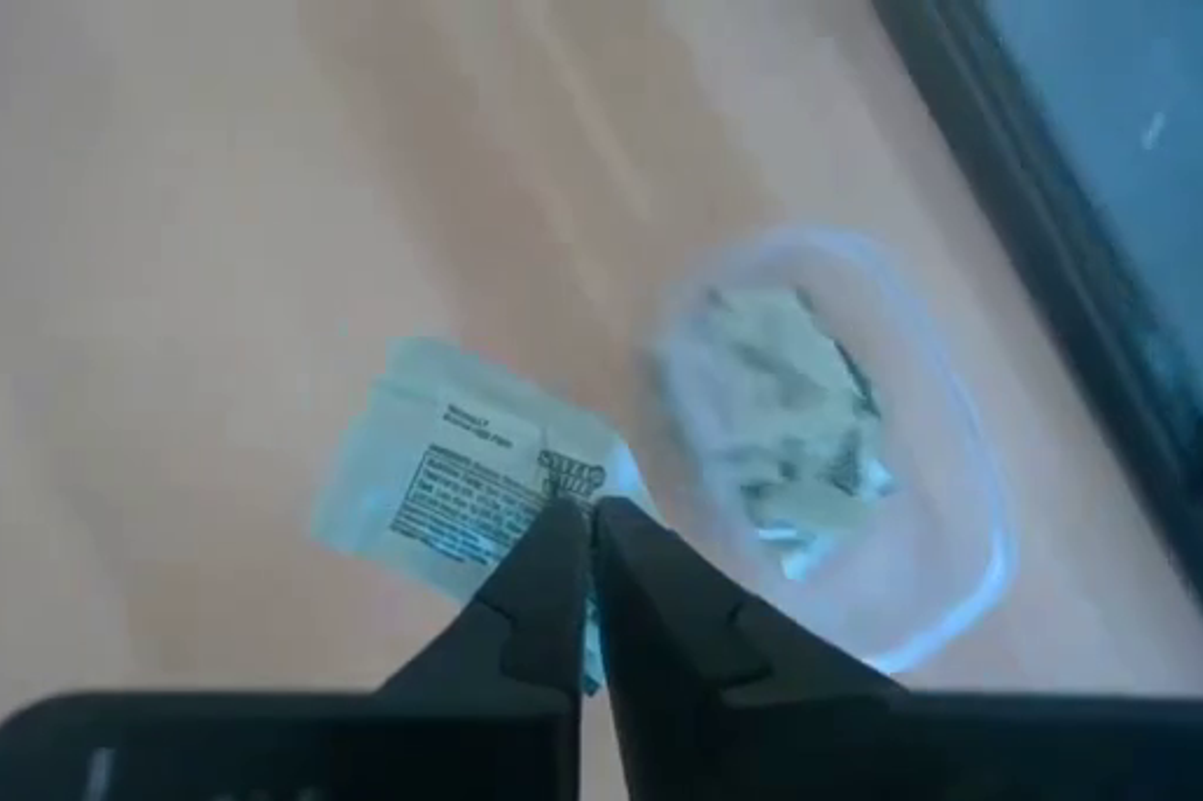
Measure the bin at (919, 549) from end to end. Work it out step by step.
Actual size ≈ 17.2 cm
Opposite edges: (759, 243), (918, 662)
Size in the image = √((918 - 759)² + (662 - 243)²) = 448 px
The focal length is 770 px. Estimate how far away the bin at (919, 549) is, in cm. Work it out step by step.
Distance from the camera = focal length × actual size / size in the image = 770 × 17.2 / 448 = 29.6 cm
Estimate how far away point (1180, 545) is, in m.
0.33
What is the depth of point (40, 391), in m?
0.23
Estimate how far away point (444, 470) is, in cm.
10.2
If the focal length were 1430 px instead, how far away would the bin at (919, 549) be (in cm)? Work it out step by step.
Distance from the camera = focal length × actual size / size in the image = 1430 × 17.2 / 448 = 54.9 cm
